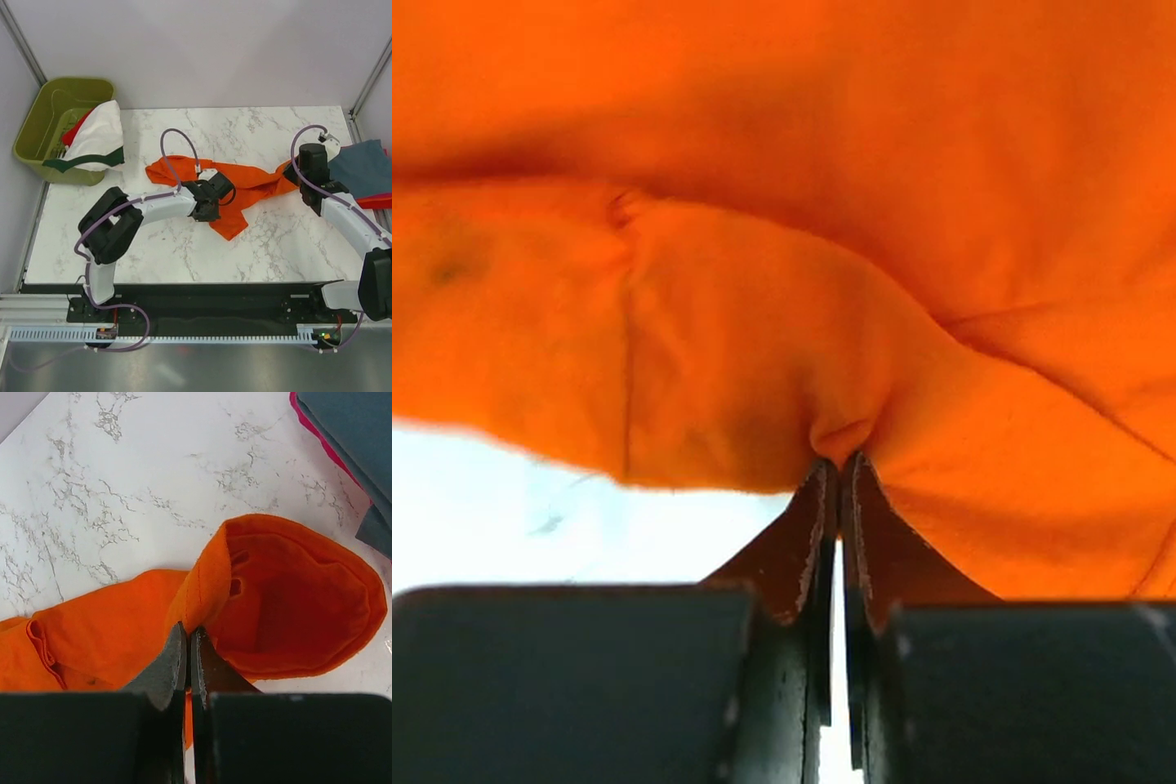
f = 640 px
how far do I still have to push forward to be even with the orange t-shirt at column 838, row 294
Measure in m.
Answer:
0.017 m.
